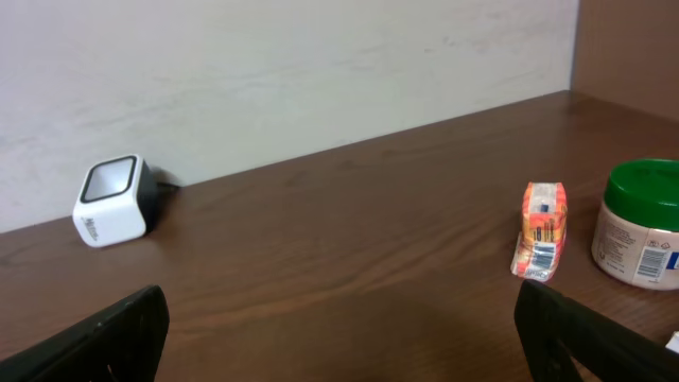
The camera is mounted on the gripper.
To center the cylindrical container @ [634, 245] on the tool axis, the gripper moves 23 cm to the right and 8 cm down.
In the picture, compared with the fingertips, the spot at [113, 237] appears higher.
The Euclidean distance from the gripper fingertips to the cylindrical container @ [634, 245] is 28 cm.
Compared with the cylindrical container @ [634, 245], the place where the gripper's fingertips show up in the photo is lower.
